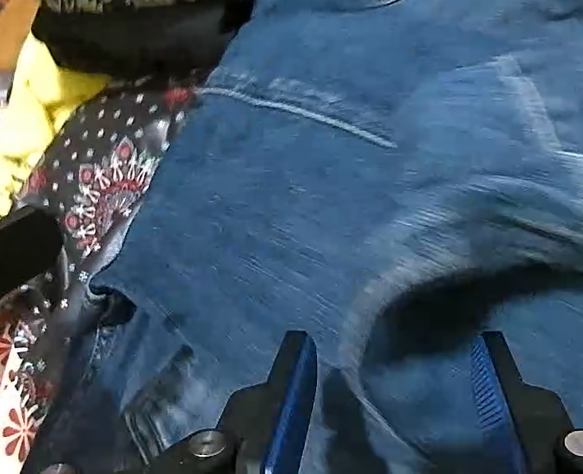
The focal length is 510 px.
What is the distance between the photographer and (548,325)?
13.6 cm

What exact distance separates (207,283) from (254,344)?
0.035 metres

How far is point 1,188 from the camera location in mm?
400

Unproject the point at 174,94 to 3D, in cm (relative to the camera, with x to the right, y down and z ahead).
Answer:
(-8.7, -10.1, 35.2)

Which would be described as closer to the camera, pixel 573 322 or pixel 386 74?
pixel 573 322

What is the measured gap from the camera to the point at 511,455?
77 mm

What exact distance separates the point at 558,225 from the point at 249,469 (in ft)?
0.331

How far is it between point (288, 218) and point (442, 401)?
0.086 m

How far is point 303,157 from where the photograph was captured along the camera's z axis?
0.202 meters

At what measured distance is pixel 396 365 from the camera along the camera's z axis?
144 mm

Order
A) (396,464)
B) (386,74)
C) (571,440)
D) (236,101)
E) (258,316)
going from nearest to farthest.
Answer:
(571,440) < (396,464) < (258,316) < (386,74) < (236,101)

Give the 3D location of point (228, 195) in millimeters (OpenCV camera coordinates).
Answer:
(-26, -17, 211)

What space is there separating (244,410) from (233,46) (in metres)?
0.212

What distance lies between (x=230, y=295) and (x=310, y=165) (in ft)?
0.193

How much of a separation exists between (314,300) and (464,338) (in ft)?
0.165

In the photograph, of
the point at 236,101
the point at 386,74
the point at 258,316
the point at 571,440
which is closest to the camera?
the point at 571,440

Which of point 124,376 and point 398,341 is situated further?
point 124,376

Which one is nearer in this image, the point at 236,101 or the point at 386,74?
the point at 386,74

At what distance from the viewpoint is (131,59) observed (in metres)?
0.366

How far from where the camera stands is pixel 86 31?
13.37 inches

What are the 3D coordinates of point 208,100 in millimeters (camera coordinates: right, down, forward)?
(-43, -68, 250)

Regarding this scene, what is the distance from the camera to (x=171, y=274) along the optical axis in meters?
0.203

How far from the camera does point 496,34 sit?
0.661 feet
